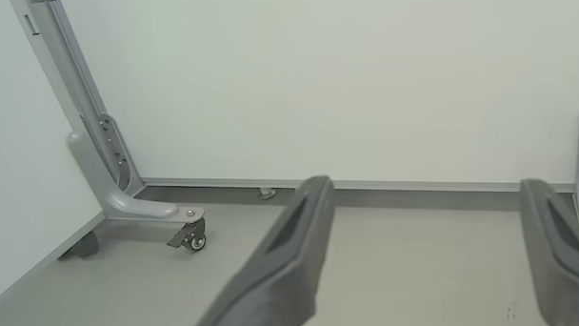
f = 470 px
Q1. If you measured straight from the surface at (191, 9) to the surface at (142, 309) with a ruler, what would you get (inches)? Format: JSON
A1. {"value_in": 21.0}

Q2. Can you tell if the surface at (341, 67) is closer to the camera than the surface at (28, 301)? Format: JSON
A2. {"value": true}

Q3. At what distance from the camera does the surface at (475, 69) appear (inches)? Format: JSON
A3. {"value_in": 28.8}

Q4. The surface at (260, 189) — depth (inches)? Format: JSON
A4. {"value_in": 43.4}

